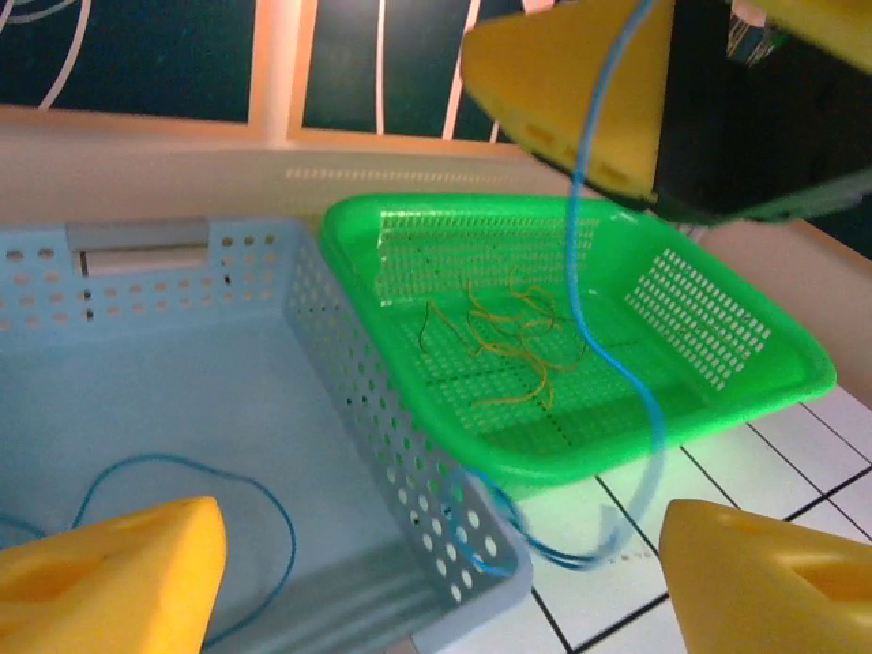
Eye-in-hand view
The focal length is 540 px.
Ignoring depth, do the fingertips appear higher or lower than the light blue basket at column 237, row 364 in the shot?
Lower
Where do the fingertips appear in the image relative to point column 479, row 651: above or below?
Above
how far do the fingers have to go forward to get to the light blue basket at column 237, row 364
256 millimeters
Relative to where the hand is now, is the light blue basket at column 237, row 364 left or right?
Left
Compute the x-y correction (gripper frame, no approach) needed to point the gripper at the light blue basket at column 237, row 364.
Left: 139 millimeters and down: 116 millimeters
